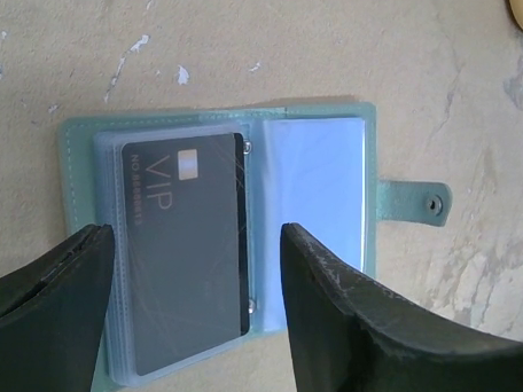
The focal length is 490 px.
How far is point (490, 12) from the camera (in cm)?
32.1
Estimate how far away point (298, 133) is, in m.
0.218
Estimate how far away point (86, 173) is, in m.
0.170
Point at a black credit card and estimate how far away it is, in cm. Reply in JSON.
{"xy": [181, 171], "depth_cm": 18.4}
